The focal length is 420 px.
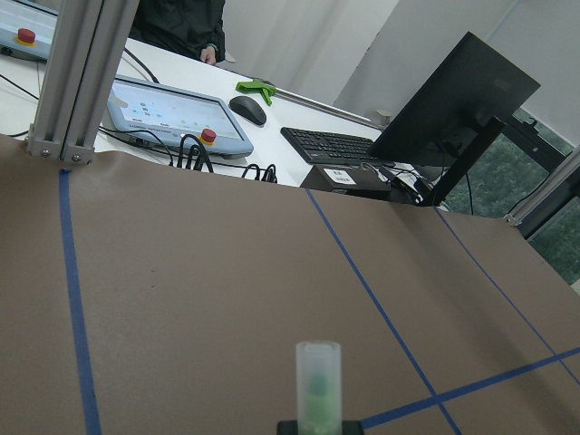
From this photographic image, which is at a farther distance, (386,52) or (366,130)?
(386,52)

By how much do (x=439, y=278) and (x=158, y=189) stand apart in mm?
517

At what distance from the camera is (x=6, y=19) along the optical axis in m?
0.823

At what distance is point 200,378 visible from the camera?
0.386 meters

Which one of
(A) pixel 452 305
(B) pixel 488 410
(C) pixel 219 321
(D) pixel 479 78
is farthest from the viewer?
(D) pixel 479 78

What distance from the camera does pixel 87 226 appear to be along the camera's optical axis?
0.450 m

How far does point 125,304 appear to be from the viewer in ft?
1.323

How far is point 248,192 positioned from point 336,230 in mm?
164

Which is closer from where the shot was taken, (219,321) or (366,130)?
(219,321)

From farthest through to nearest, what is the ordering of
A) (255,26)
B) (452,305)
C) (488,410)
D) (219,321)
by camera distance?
(255,26) → (452,305) → (488,410) → (219,321)

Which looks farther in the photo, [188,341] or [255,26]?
[255,26]

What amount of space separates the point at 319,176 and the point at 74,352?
0.679 m

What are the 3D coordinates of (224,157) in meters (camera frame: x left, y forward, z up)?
(0.140, 0.895, 0.132)

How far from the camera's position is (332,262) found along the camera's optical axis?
0.632 meters

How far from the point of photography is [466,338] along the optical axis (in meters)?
0.665

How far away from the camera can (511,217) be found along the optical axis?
1.231m

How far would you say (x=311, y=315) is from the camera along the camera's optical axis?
1.719ft

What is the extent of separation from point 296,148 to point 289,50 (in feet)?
5.513

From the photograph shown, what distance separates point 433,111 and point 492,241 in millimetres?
369

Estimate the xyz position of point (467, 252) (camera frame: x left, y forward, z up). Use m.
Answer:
(-0.390, 0.926, -0.073)

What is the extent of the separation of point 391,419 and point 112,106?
698mm

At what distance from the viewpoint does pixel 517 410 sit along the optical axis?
59.6cm

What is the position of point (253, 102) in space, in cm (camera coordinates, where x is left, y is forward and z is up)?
(9.9, 113.4, 31.4)
